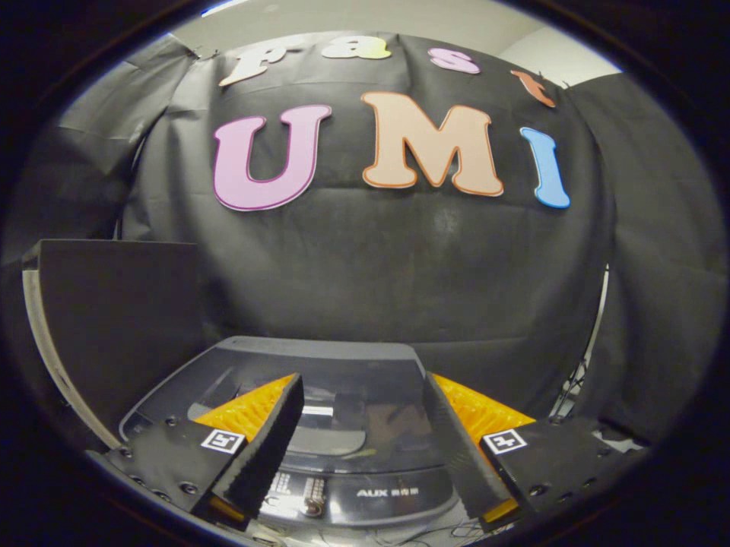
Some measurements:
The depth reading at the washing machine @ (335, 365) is 358 mm.
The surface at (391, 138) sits 451 mm from the camera.
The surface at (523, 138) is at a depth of 490 mm.
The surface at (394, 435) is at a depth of 208 mm.
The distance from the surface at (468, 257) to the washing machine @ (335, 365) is 373 mm.
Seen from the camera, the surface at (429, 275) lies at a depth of 513 mm.
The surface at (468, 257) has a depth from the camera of 512 mm.
